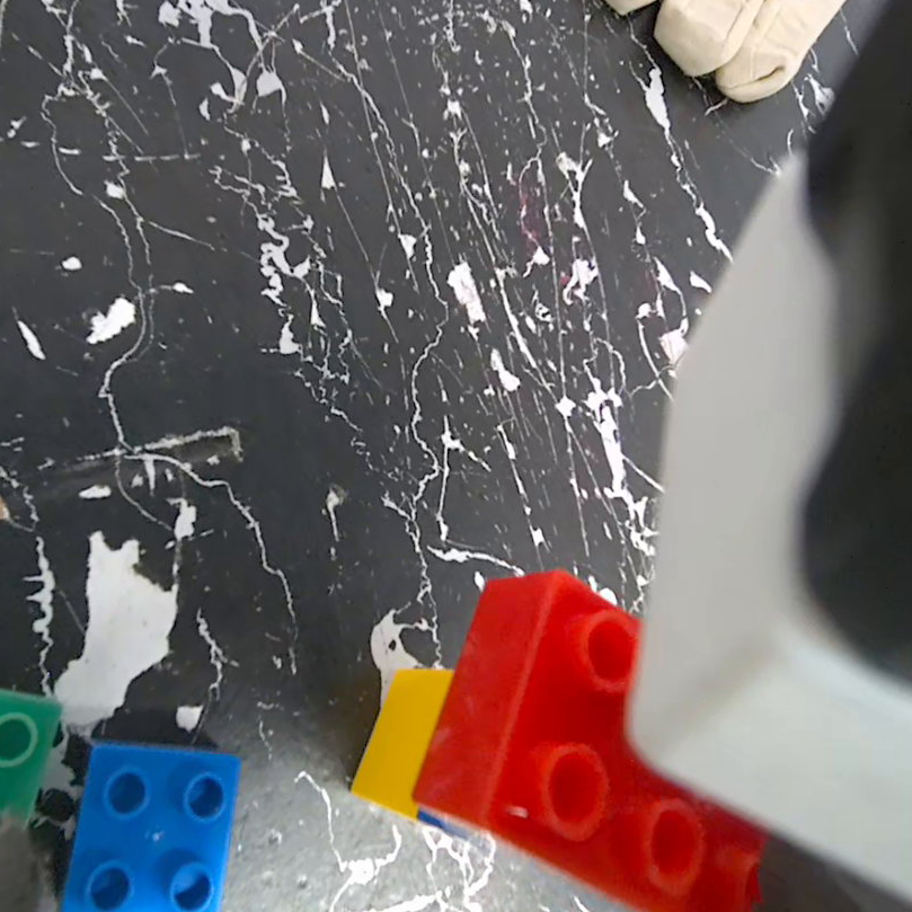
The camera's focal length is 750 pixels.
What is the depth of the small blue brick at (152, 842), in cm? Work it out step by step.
Physical size: about 3.1 cm
Edge pixels: (75, 832), (229, 852)
Size in pixels = sqrt((229 - 75)^2 + (852 - 832)^2) = 155 px
Distance from the camera = focal length * physical size / size in pixels = 750 * 3.1 / 155 = 15.0 cm
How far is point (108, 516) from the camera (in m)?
0.185
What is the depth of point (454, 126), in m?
0.265
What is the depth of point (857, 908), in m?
0.078
